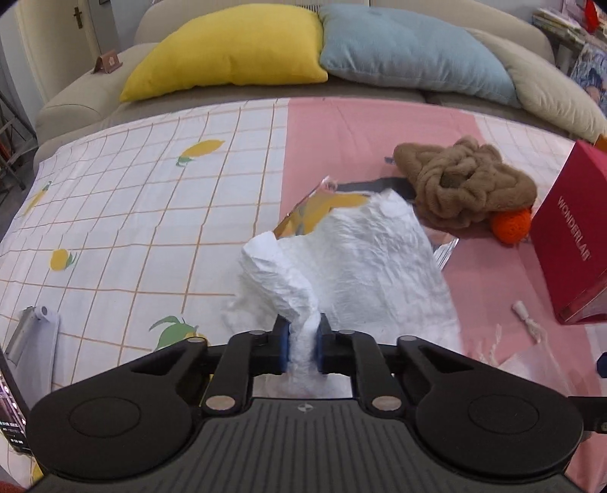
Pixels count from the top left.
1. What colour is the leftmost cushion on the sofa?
The leftmost cushion is yellow.
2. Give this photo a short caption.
Gripper holding a crumpled white sheet over a table
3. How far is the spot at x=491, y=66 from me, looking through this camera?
approx. 15 in
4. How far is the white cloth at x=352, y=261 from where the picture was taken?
approx. 6 in
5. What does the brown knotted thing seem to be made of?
It seems to be made of soft, thick fabric.
